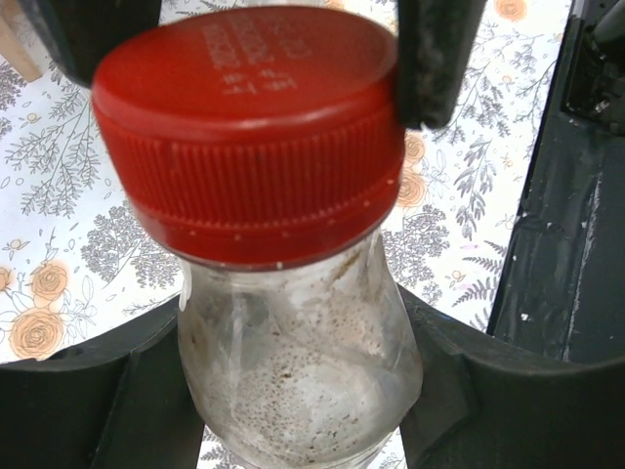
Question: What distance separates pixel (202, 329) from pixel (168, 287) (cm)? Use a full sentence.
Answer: The distance separating pixel (202, 329) and pixel (168, 287) is roughly 24.6 centimeters.

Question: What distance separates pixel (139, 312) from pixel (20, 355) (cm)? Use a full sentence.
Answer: The distance separating pixel (139, 312) and pixel (20, 355) is roughly 9.1 centimeters.

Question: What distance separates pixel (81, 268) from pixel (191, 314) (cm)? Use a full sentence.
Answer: The distance separating pixel (81, 268) and pixel (191, 314) is roughly 27.4 centimeters.

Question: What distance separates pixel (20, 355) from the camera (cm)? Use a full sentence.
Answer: Judging by eye, pixel (20, 355) is 28.8 centimeters from the camera.

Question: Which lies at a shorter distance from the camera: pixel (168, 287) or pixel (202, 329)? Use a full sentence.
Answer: For pixel (168, 287) versus pixel (202, 329), closer to the camera is pixel (202, 329).

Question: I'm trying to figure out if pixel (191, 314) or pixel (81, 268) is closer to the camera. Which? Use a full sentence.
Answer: Between pixel (191, 314) and pixel (81, 268), the one more in the foreground is pixel (191, 314).

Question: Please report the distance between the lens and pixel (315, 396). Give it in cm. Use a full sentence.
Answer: Pixel (315, 396) appears at a camera distance of 7.9 centimeters.

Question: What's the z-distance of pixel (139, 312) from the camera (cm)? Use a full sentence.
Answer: Pixel (139, 312) lies at roughly 30.4 centimeters from the camera.

